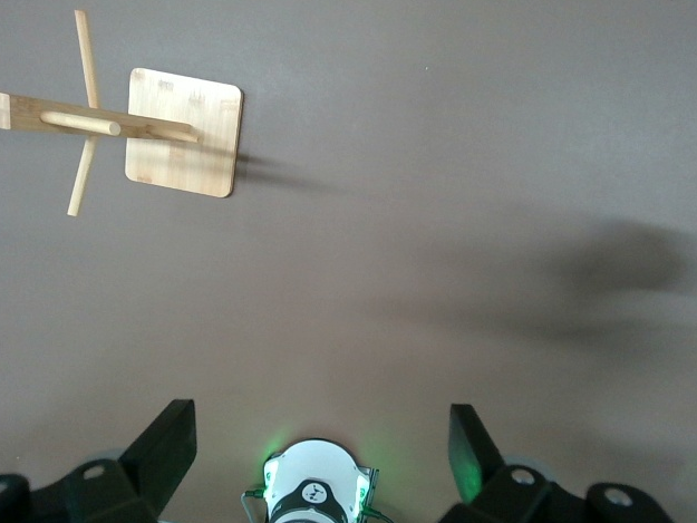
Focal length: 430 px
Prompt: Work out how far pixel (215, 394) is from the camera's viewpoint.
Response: 0.736 m

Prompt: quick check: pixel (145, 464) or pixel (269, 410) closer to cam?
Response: pixel (145, 464)

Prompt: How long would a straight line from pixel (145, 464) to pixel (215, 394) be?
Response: 0.666 m

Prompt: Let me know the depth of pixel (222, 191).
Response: 0.643 m

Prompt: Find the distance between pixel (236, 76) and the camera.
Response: 0.613 m

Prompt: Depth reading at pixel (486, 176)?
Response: 0.634 m

